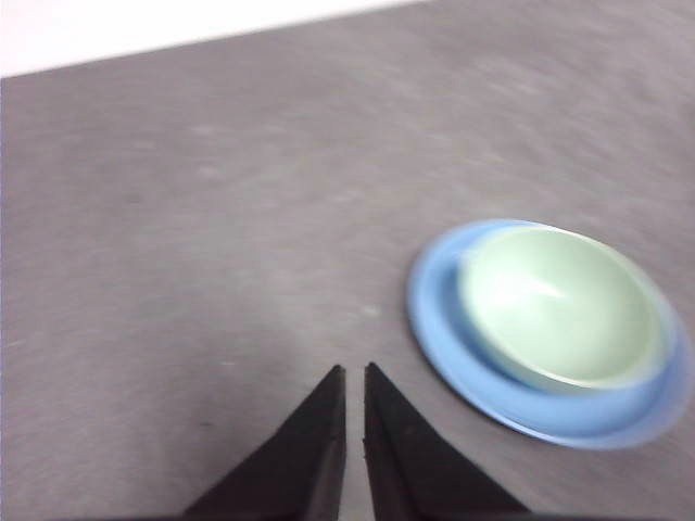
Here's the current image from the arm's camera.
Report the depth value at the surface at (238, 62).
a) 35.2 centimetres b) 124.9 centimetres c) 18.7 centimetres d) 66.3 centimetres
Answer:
d
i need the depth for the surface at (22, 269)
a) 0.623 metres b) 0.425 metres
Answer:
b
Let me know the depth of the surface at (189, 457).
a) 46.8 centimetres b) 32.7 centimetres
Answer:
b
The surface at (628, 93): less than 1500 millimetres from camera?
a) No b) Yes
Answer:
b
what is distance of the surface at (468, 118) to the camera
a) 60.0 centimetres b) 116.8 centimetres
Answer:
a
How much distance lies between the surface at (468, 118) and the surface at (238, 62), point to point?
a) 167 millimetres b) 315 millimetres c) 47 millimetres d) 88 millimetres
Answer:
b
